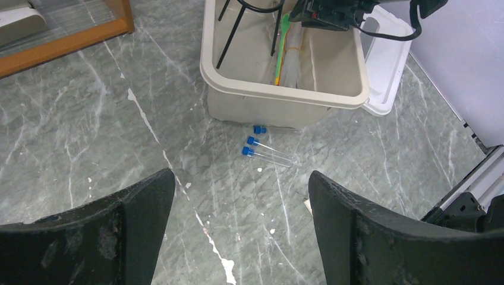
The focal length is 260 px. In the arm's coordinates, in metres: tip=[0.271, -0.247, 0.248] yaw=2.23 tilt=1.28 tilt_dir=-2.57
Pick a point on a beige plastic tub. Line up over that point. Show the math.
Beige plastic tub: at (235, 92)
Going straight down, the gripper lands at: (201, 216)
Error right in the picture ≈ 0.015 m
Error up in the picture ≈ 0.119 m
Picture right, in the arm's axes = (cos(yaw), sin(yaw)) = (cos(2.23), sin(2.23)) = (-0.612, 0.790)
Picture up, in the arm's axes = (-sin(yaw), cos(yaw)) = (-0.790, -0.612)
Move = error right × picture right + error up × picture up = 0.015 × (-0.612, 0.790) + 0.119 × (-0.790, -0.612) = (-0.103, -0.061) m
Goal = tip + move = (0.271, -0.247) + (-0.103, -0.061) = (0.168, -0.308) m
Length of the move = √((-0.103)² + (-0.061)²) = 0.120 m
Lined up before moving (within 0.02 m)? 0.120 ≥ 0.02, so no
